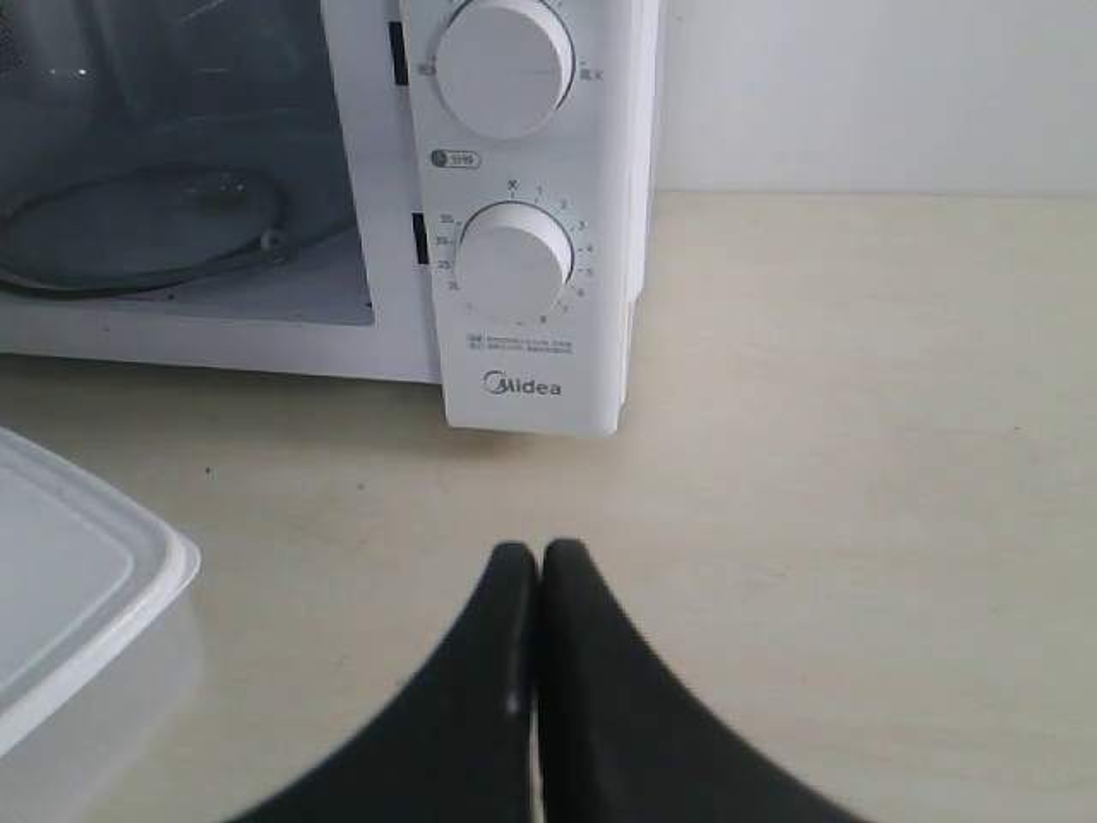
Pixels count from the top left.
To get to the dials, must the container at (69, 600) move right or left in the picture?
Right
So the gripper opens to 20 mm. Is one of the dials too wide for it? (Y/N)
Y
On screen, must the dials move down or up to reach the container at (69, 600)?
Down
